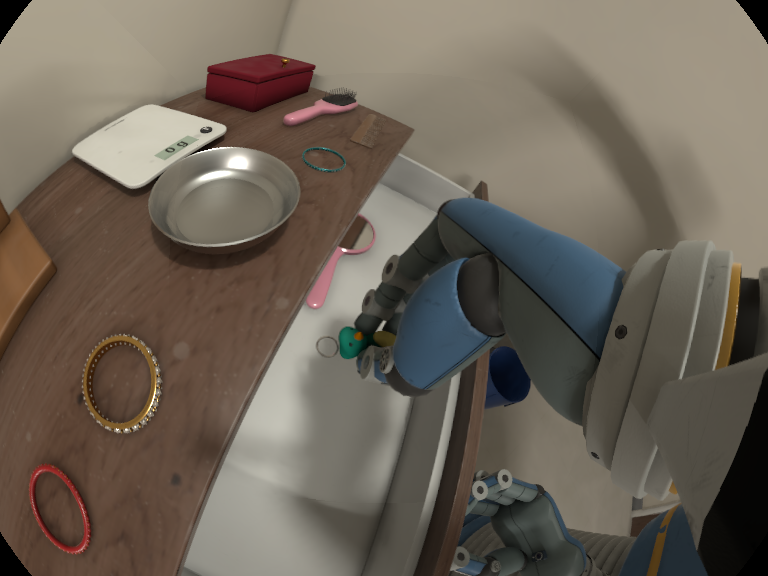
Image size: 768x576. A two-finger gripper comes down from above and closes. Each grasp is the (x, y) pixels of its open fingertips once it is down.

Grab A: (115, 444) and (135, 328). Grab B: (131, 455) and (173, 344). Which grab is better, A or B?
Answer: A

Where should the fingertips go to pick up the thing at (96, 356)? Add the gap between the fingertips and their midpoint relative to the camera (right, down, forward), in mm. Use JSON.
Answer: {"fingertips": [[105, 439], [145, 331]], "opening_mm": 90, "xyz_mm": [-185, 68, 122]}

